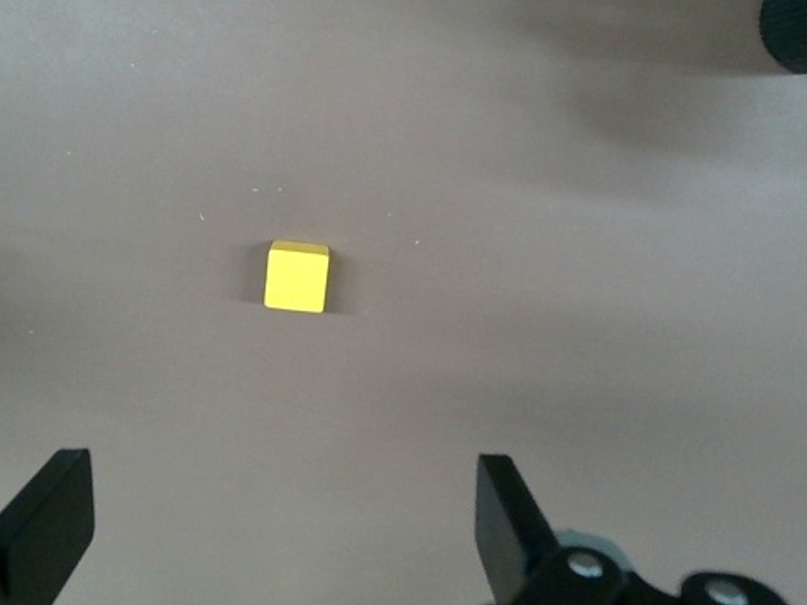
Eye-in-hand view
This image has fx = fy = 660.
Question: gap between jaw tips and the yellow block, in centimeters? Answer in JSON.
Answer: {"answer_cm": 36.2}

